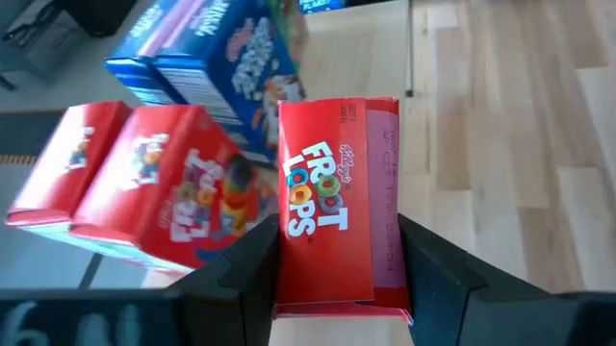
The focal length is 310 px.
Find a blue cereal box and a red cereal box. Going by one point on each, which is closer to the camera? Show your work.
Blue cereal box: pixel (223, 61), depth ≈ 18.0 cm
Red cereal box: pixel (341, 269), depth ≈ 8.4 cm
Comparison: 8.4 < 18.0
Answer: red cereal box
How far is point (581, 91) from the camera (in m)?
0.378
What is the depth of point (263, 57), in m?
0.211
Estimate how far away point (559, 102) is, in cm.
38.0
